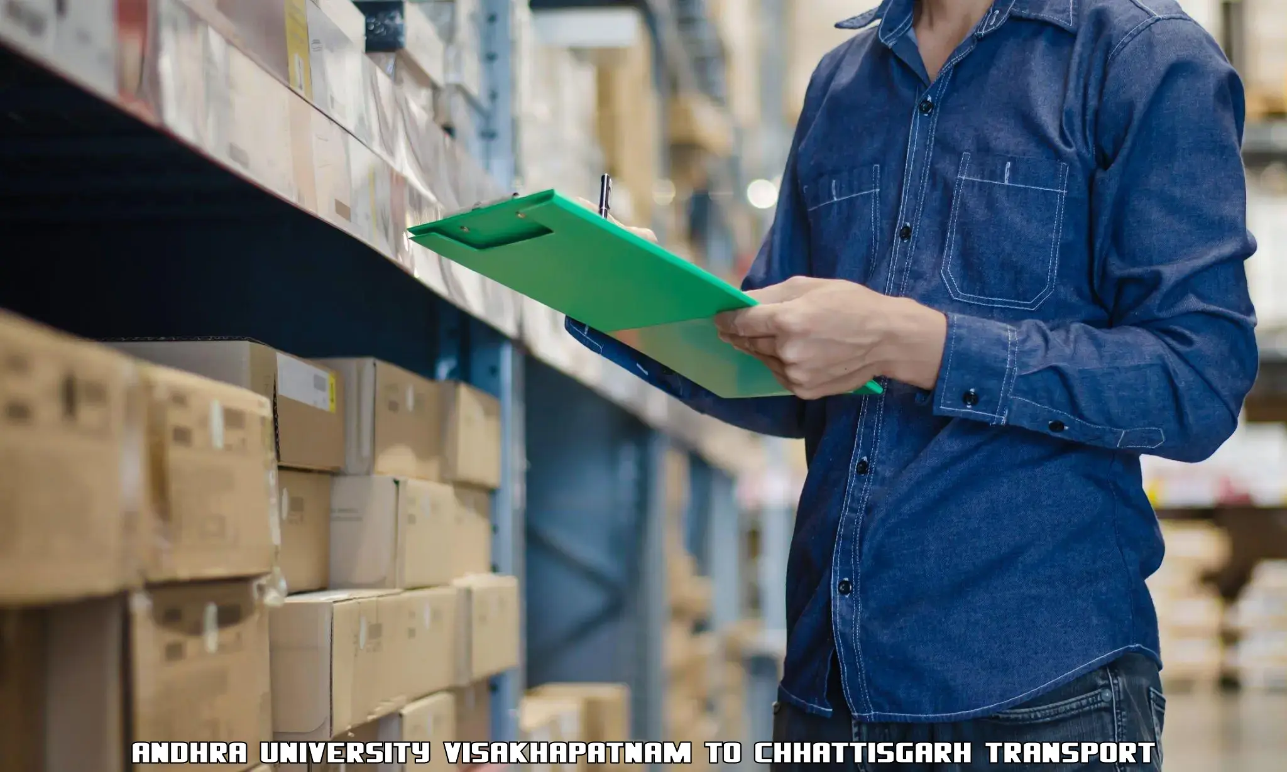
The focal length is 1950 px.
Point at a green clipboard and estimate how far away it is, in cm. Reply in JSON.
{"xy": [606, 283], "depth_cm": 147.1}
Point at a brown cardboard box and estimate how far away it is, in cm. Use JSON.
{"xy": [271, 381], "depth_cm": 157.4}
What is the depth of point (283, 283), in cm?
201.6
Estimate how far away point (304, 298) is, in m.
2.02
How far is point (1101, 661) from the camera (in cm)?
149.6
